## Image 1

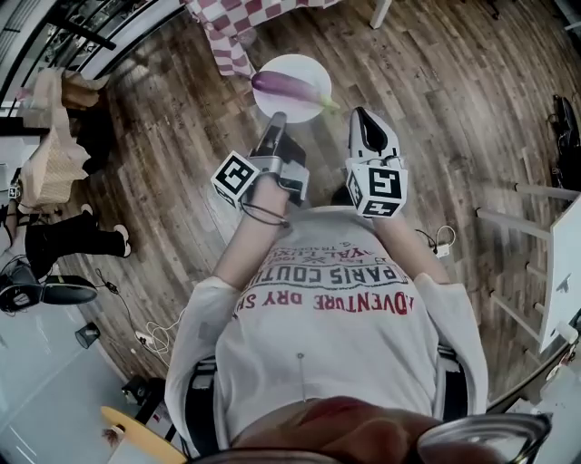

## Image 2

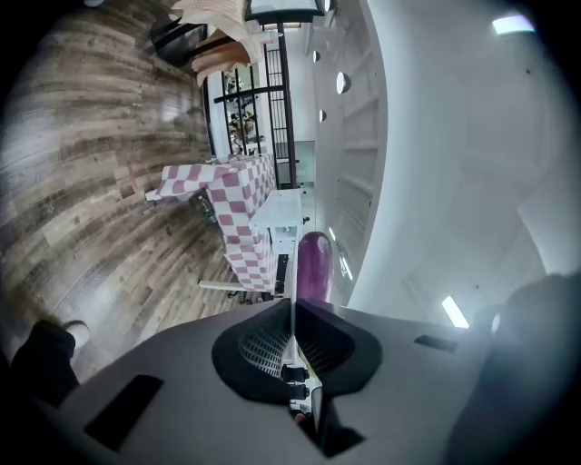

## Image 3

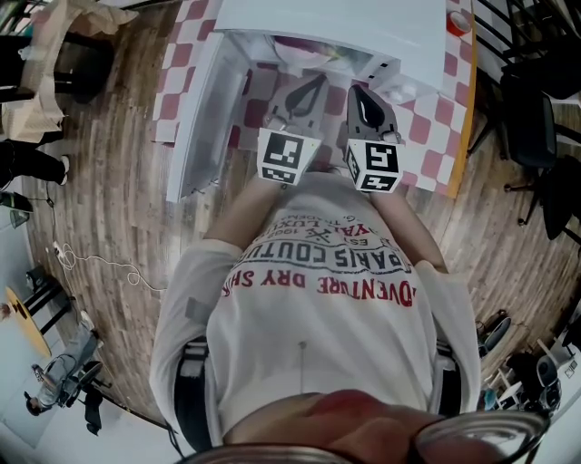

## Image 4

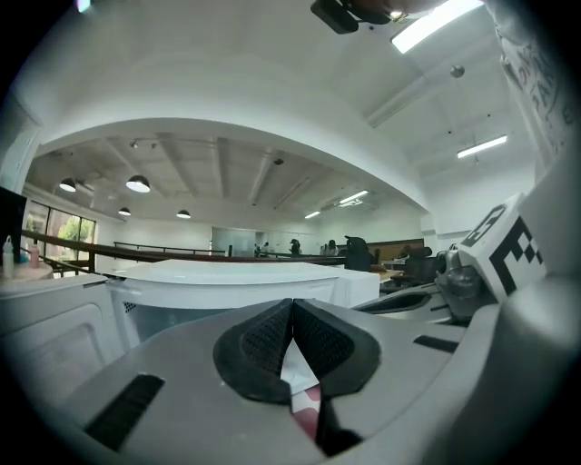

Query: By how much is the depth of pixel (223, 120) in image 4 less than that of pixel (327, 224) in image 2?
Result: 5.94 meters
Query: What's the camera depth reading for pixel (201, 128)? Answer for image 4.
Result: approximately 1.01 meters
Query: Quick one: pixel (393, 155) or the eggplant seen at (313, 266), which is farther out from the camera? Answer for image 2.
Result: pixel (393, 155)
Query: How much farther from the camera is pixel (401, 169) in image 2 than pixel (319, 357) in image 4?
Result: 1.43 meters
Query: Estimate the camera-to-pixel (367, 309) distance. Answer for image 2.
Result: approximately 3.26 meters
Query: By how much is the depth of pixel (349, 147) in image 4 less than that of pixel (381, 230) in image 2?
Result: 0.34 meters
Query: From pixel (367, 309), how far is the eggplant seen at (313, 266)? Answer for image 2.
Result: approximately 4.36 meters
